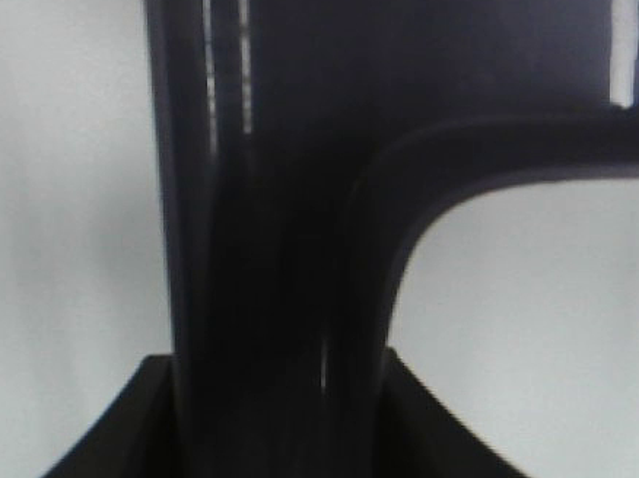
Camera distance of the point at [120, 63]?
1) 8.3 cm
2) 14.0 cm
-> 2
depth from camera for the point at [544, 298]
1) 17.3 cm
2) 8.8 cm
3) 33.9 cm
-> 1
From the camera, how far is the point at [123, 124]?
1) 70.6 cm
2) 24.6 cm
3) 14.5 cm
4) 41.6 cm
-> 3
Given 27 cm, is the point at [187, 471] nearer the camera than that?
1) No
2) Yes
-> 2
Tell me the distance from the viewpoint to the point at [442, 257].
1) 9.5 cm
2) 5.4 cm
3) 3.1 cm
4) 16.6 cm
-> 4
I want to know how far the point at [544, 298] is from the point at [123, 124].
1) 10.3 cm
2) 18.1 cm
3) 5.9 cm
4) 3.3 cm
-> 1
